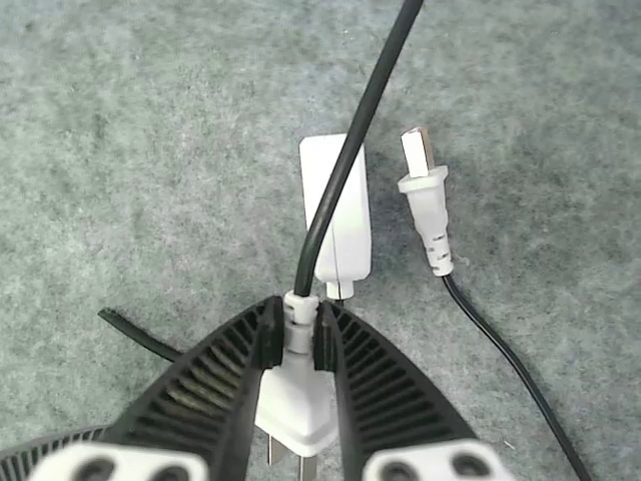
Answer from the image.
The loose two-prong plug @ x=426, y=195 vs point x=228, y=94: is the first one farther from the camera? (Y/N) N.
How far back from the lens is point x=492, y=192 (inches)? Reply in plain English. From where the picture was taken, point x=492, y=192 is about 6.6 inches away.
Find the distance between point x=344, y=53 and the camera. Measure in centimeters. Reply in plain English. Point x=344, y=53 is at a depth of 17.5 centimeters.
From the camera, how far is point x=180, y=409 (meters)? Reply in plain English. In camera coordinates, point x=180, y=409 has a depth of 0.086 meters.
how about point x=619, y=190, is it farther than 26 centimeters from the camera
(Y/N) N.
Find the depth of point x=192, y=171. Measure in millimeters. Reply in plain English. From the lens, point x=192, y=171 is about 188 millimeters away.
